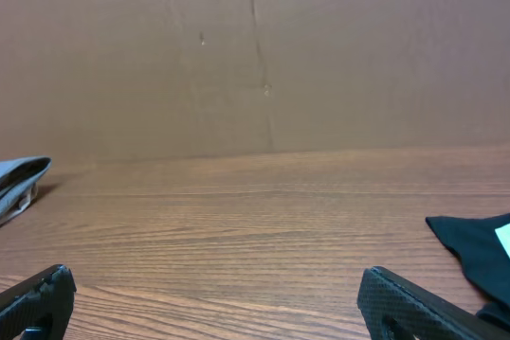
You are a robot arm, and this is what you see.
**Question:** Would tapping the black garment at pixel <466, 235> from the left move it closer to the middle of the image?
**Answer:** no

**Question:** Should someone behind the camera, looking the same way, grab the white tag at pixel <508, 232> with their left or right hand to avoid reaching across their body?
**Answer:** right

